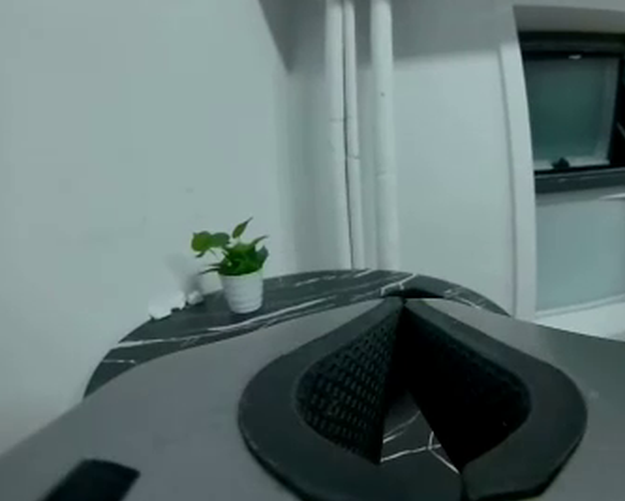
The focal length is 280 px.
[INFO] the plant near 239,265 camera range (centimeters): 68
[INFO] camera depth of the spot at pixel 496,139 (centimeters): 95
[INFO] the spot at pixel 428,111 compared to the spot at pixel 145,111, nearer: spot at pixel 145,111
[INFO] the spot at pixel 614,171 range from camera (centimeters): 98
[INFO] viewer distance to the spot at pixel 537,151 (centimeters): 123
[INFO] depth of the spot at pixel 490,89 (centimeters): 89
